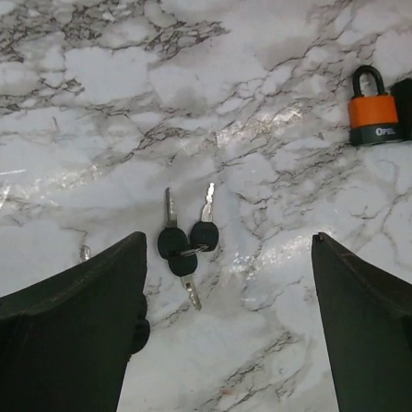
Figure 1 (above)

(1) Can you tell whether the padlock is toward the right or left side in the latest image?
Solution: Right
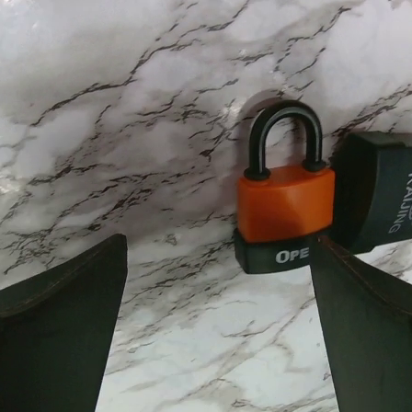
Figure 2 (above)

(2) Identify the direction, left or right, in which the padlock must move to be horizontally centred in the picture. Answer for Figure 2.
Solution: Left
